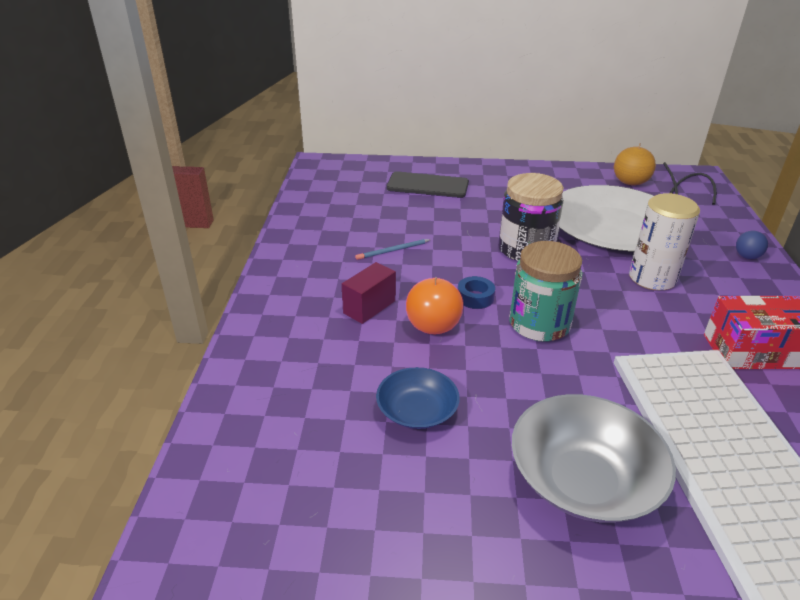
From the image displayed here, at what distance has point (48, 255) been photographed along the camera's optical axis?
8.834 ft

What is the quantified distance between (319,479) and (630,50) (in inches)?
40.50

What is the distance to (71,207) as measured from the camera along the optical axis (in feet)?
9.757

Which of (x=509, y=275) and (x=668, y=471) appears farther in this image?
(x=509, y=275)

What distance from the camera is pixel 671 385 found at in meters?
0.725

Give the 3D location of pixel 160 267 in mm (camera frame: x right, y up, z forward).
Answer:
(-768, 104, 2055)

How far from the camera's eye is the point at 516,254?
37.26 inches

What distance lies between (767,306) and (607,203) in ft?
1.240

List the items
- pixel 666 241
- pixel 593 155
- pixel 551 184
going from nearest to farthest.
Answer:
pixel 666 241 → pixel 551 184 → pixel 593 155

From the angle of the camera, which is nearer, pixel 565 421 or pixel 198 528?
pixel 198 528

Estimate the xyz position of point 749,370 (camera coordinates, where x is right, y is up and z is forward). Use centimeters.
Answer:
(42.1, -8.5, 77.1)

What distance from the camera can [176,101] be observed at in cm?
352.5

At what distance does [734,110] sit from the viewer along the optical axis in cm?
388.1

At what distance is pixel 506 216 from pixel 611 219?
231 millimetres

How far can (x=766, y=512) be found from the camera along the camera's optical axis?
0.592 meters

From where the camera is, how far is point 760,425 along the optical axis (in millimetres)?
678

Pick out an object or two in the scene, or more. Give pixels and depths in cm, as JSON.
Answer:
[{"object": "block", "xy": [368, 292], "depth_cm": 81.6}, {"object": "plate", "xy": [604, 215], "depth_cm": 106.7}]

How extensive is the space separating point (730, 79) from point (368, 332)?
382.5 cm
